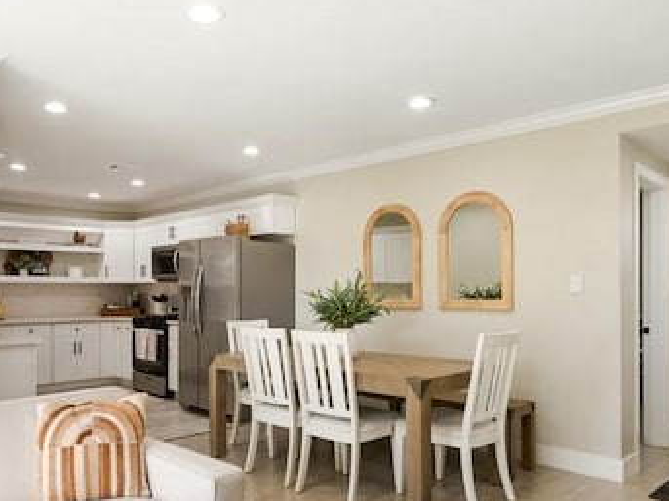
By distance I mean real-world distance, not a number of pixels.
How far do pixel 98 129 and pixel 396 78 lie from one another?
2.27m

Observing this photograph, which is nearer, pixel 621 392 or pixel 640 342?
pixel 621 392

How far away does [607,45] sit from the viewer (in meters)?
3.08

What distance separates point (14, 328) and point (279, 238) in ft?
10.8

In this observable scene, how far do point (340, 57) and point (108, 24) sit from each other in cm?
118

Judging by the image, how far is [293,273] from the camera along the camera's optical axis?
231 inches

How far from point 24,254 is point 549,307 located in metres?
6.13

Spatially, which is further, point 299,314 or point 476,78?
point 299,314

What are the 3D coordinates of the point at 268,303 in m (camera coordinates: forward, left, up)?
(5.55, 0.67, -0.52)

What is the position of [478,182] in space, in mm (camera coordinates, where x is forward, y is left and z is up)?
(4560, -1066, 505)

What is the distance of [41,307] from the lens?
7065mm

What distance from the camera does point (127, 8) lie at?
8.15ft

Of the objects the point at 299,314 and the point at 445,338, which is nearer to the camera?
the point at 445,338

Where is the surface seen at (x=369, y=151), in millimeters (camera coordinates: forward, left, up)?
(5145, -277, 855)

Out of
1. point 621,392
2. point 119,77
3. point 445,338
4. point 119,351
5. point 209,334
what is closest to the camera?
point 119,77

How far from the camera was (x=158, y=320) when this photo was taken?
21.0 ft

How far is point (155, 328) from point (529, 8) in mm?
5097

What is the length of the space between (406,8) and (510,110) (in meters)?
1.70

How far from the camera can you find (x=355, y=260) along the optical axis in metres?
5.31

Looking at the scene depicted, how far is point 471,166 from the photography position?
461 cm

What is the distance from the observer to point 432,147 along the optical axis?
480 centimetres

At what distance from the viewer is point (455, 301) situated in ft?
15.2

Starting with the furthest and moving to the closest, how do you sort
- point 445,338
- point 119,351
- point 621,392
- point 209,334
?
point 119,351, point 209,334, point 445,338, point 621,392
